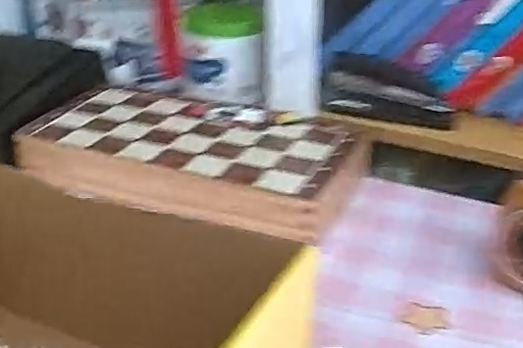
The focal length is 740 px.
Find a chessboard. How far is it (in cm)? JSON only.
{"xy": [234, 165], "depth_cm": 58.7}
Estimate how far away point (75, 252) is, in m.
0.437
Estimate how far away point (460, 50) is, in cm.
65.5
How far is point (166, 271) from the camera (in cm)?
40.3
